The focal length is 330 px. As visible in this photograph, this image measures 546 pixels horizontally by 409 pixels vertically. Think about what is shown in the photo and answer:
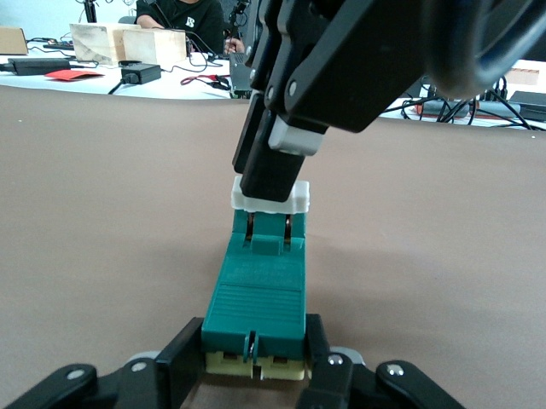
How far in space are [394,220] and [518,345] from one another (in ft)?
0.398

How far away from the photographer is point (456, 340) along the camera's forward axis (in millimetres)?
167

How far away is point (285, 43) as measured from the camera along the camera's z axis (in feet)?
0.407

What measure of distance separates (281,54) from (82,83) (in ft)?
2.288

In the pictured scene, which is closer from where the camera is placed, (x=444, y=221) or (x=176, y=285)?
(x=176, y=285)

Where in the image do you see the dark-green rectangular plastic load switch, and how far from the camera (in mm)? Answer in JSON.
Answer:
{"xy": [260, 294], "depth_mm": 147}

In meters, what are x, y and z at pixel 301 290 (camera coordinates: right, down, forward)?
(0.012, 0.037, 0.151)

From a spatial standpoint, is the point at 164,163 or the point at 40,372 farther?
the point at 164,163

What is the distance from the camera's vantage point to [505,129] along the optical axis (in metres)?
0.562

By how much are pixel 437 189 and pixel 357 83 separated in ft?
0.857

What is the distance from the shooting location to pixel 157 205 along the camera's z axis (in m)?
0.265

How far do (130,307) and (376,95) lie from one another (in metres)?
0.156

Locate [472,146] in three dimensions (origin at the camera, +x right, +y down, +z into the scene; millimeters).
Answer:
(278, -88, 464)

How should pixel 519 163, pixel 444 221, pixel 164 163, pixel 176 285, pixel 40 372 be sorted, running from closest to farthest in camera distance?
1. pixel 40 372
2. pixel 176 285
3. pixel 444 221
4. pixel 164 163
5. pixel 519 163

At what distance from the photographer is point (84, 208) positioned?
254 millimetres

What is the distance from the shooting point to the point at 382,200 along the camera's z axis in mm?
298

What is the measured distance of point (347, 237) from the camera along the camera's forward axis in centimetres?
24.3

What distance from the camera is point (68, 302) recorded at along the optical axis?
0.173 m
